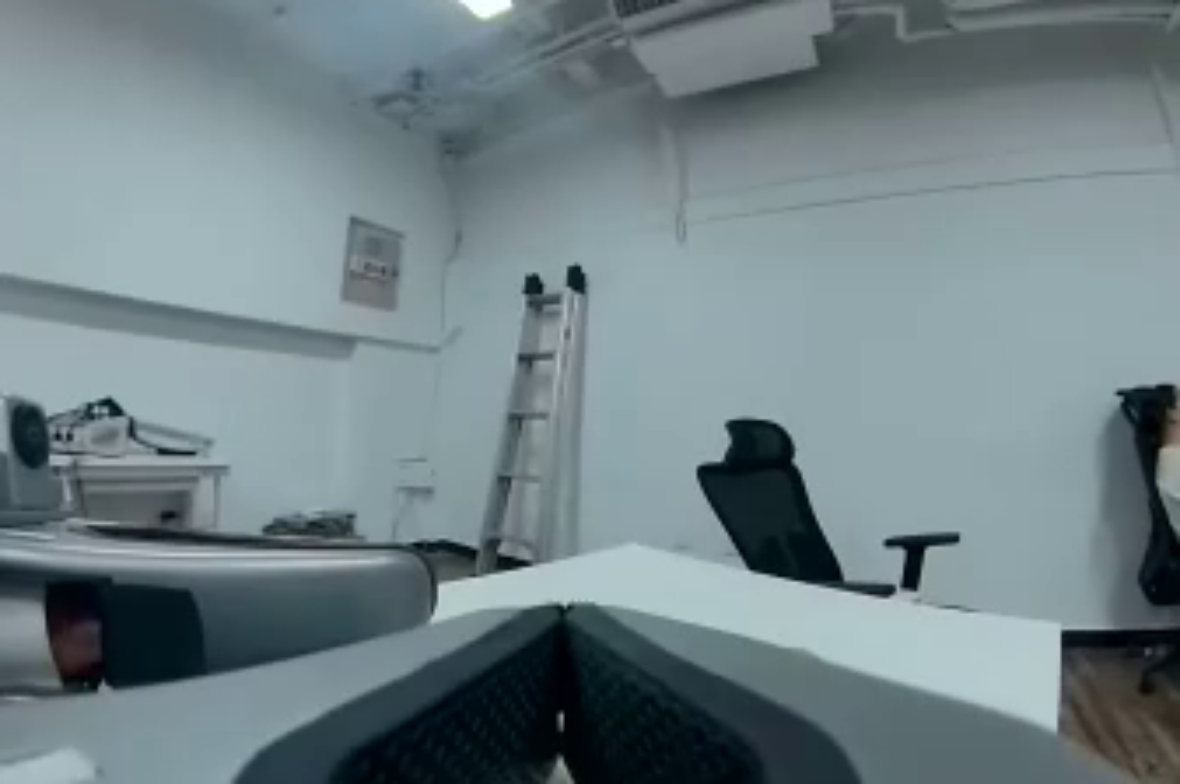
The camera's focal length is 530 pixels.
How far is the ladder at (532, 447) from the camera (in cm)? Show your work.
Real size: about 150.2 cm
Endpoints: (515, 546), (561, 288)
Size in the image = sqrt((561 - 515)^2 + (546 - 288)^2) = 262 px
Depth = focal length * real size / size in the image = 530 * 150.2 / 262 = 303.8 cm
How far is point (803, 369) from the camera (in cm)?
235.1
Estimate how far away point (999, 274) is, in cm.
190.8
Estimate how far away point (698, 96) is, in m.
2.820
